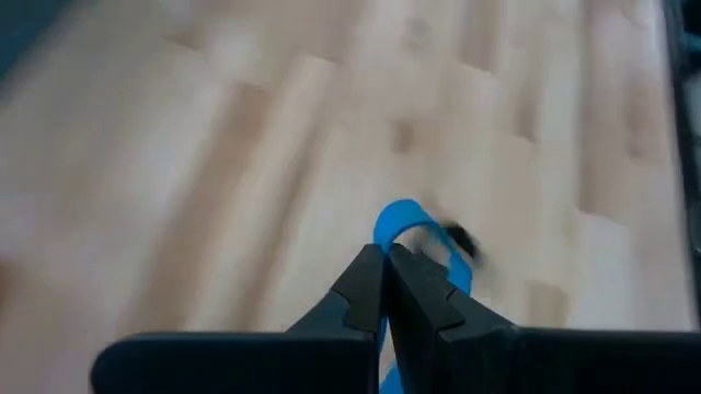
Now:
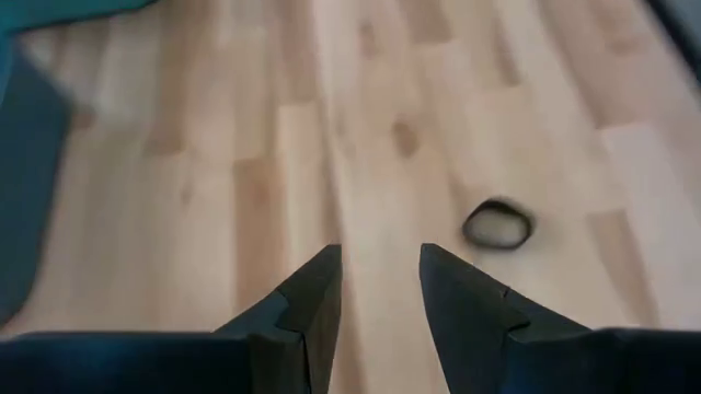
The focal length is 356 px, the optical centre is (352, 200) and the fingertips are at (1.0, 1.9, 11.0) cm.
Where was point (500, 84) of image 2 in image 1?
[512, 132]
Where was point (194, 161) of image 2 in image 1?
[204, 64]
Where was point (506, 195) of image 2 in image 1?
[469, 227]
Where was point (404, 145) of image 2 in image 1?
[401, 140]
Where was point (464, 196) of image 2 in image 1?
[432, 210]
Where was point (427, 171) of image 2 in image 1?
[409, 172]
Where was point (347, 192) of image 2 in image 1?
[326, 158]
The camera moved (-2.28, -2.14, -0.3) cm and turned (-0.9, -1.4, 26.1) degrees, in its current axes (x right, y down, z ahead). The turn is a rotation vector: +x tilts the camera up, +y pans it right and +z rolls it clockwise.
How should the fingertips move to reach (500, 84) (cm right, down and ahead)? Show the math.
Match in image 1: (512, 132)
Lens distortion: small
With the camera's turn undone = (512, 132) rotated by (0.9, 1.4, -26.1) degrees = (475, 59)
Parallax in x = 475 - 500 = -25 px
Pixels from centre = 475 - 352 = 123 px
Depth = (focal length * move right - pixels from centre * move ahead) / parallax = (356 * (-2.28) - 123 * (-0.3)) / (-25) = (-811.68 - (-36.9)) / (-25) = -774.78 / (-25) = 31.0 cm
Right of the camera = (x - centre x) * depth / focal length = (500 - 352) * 31.0 / 356 = 12.9 cm
Down from the camera = (y - centre y) * depth / focal length = (84 - 200) * 31.0 / 356 = -10.1 cm
Offset = (right, down, depth) - fingertips = (12.9, -10.1, 31.0) - (1.0, 1.9, 11.0) = (11.9, -12.0, 20.0) cm
Between the fingers? no
